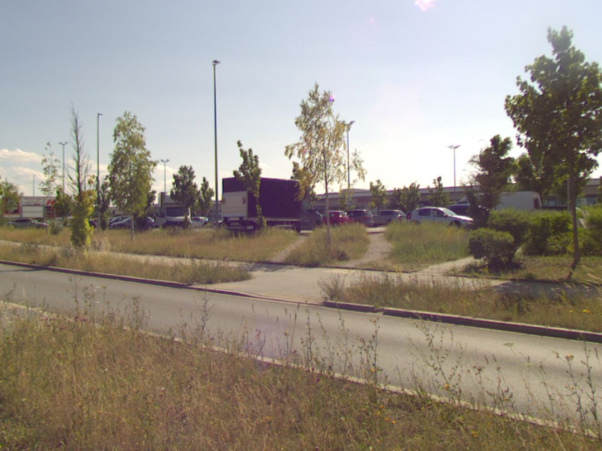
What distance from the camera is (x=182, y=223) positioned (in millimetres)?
41234

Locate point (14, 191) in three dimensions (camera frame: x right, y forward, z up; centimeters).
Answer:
(-2904, 5466, 335)

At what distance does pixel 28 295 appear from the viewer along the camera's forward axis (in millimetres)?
11350

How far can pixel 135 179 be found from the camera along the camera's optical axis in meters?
28.9

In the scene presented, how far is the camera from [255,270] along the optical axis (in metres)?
18.2

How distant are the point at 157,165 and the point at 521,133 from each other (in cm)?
2004

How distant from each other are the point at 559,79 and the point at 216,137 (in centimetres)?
2276

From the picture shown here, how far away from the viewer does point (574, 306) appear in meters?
9.93

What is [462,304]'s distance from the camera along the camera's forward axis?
10587 millimetres

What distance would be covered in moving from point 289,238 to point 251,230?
431 cm

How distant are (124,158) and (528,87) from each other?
66.8ft

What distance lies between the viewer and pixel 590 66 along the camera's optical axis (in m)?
14.6

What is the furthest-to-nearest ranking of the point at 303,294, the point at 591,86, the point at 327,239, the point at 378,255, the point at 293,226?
the point at 293,226 > the point at 327,239 > the point at 378,255 > the point at 591,86 > the point at 303,294

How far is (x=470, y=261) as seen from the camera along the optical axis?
18271mm

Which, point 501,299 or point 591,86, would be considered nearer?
point 501,299

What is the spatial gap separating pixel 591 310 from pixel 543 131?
7.01m

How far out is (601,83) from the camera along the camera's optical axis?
15.0 meters

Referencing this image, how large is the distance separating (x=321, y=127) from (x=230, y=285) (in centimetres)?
975

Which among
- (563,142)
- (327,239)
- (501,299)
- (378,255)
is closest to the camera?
(501,299)

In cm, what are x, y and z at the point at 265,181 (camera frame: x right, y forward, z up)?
(-215, 3277, 255)

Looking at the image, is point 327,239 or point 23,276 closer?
point 23,276

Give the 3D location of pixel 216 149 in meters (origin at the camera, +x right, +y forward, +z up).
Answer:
(-5.30, 34.18, 4.62)

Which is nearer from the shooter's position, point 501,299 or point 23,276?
point 501,299
